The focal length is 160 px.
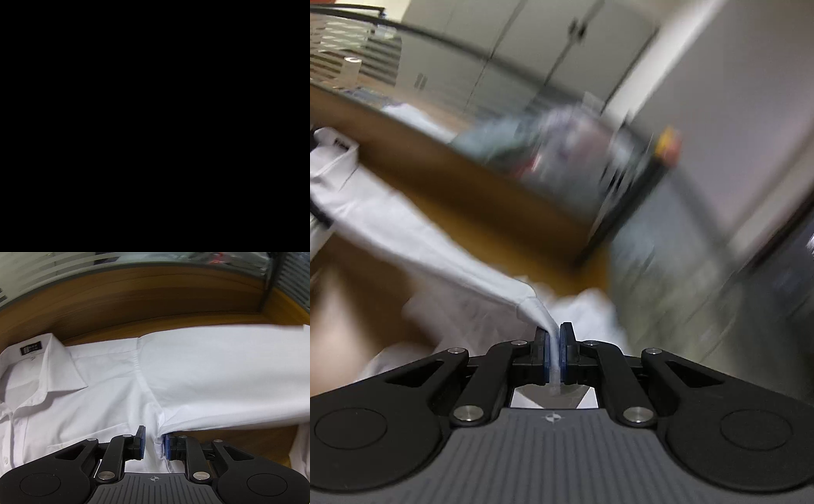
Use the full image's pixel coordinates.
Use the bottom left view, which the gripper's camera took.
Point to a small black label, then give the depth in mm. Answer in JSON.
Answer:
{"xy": [31, 348], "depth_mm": 265}

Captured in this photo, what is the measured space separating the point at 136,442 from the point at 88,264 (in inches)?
12.11

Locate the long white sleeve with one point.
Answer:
[232, 373]

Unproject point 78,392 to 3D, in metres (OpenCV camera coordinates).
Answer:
(-0.115, 0.020, 0.225)

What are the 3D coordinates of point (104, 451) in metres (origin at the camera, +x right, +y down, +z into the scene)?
(-0.032, 0.046, 0.091)

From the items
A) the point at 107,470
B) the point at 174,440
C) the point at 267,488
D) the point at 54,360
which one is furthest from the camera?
the point at 54,360

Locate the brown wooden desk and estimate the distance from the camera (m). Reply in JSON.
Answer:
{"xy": [249, 439], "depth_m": 0.186}

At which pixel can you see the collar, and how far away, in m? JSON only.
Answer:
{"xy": [48, 378], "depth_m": 0.217}

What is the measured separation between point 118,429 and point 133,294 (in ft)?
0.912

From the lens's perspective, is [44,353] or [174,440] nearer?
[174,440]

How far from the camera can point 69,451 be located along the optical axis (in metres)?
0.079

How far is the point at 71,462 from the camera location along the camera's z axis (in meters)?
0.066

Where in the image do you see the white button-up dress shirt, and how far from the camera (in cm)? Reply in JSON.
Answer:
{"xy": [87, 395], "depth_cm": 22.3}

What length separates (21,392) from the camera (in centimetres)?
21.7

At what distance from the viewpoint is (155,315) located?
381 millimetres

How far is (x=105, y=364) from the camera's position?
0.866ft

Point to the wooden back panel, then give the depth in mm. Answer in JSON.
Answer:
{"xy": [135, 297], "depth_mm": 326}

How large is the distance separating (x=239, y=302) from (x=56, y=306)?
516 mm

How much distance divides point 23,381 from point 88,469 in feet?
0.890

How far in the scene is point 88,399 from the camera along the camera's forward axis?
217 mm

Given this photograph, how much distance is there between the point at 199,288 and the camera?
37.0cm

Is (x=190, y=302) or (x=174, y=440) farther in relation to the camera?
(x=190, y=302)

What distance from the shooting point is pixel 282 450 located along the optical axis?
0.581 ft
